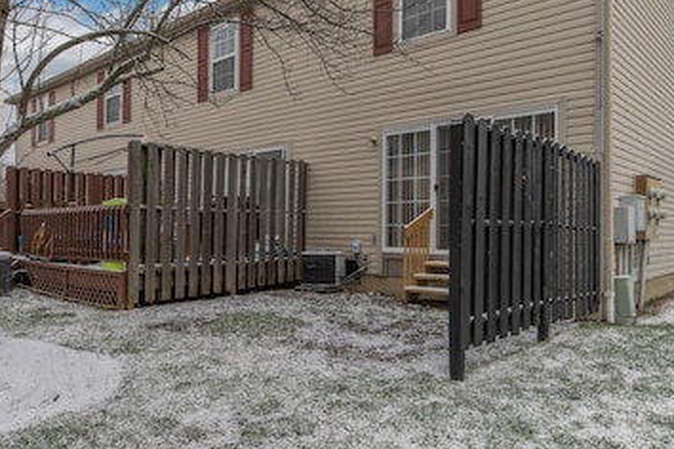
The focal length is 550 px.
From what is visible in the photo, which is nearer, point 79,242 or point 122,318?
point 122,318

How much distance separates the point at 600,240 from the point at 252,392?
4.54m

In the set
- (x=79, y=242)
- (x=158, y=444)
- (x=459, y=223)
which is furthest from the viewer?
(x=79, y=242)

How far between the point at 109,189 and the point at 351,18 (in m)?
6.86

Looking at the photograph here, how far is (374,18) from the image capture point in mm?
8327

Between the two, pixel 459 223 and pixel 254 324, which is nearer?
pixel 459 223

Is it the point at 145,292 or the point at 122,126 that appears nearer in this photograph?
the point at 145,292

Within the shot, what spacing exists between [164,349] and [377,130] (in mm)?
4902

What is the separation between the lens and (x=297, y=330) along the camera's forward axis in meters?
5.53

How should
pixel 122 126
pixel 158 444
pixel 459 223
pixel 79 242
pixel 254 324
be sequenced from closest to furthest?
pixel 158 444, pixel 459 223, pixel 254 324, pixel 79 242, pixel 122 126

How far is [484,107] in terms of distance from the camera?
728cm

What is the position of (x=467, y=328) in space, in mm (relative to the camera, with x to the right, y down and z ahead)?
(893, 724, 3999)

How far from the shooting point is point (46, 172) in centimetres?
948

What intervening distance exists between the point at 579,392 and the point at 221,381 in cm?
234

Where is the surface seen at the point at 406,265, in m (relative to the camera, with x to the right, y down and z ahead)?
(0.88, 0.53, 7.37)

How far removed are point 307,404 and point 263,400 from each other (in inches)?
10.8

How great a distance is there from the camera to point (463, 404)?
3442 millimetres

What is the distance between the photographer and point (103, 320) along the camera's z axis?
578 centimetres

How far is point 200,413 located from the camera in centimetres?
313

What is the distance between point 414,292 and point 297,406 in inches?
163

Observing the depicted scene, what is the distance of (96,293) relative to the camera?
6.80 meters

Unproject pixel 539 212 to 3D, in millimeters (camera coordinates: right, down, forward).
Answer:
(1703, -108, 4919)

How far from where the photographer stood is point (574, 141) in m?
6.55
